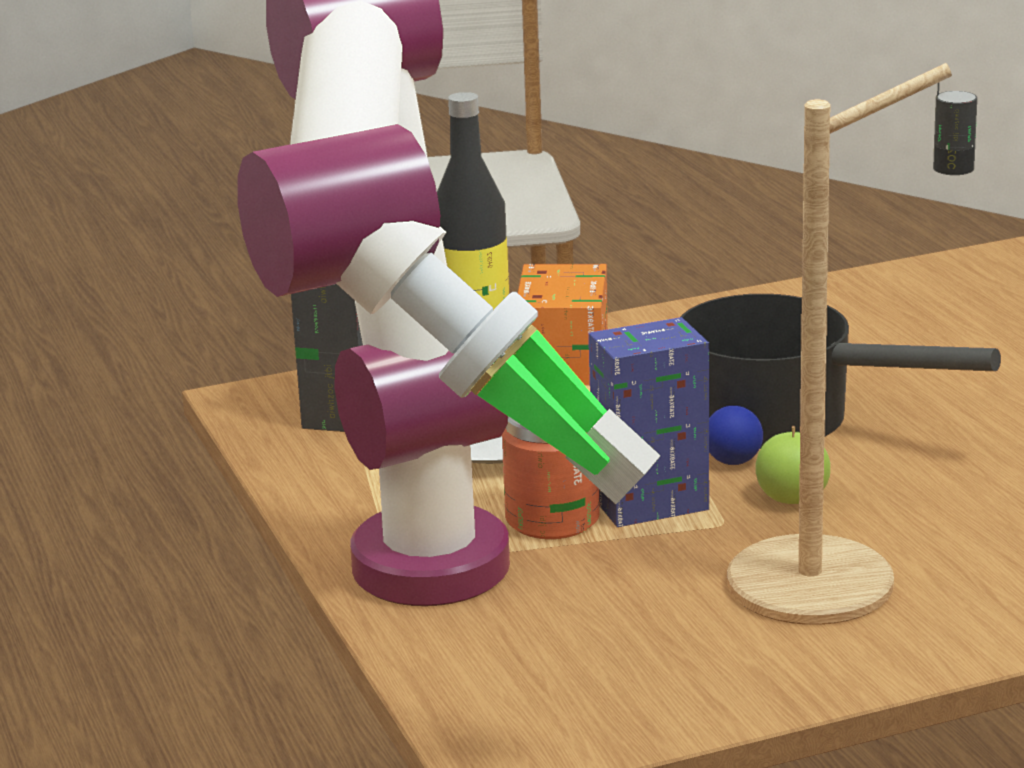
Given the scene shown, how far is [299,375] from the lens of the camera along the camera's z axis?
2.402m

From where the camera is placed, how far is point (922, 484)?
2265mm

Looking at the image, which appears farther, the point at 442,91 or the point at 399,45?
the point at 442,91

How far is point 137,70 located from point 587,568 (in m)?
4.640

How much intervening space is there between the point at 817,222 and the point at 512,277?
3115 mm

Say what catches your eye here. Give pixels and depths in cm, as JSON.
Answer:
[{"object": "ball", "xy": [734, 435], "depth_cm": 228.3}, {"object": "block", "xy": [621, 456], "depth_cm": 175.0}]

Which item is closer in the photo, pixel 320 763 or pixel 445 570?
pixel 445 570

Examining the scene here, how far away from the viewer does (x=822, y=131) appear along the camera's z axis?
1.918m

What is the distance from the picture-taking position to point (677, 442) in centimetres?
219.3

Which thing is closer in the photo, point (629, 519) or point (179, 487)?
point (629, 519)

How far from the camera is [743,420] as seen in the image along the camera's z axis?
7.508 ft

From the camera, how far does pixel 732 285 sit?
4968 mm

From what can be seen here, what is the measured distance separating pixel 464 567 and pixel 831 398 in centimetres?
47.0

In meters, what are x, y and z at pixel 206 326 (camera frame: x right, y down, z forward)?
(-0.617, -0.116, 4.871)

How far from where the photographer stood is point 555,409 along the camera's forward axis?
1.744 m

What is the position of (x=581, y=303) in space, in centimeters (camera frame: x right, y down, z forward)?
(7.1, -8.2, 247.1)

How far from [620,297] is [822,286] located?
9.707 ft

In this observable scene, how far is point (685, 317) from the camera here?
7.935ft
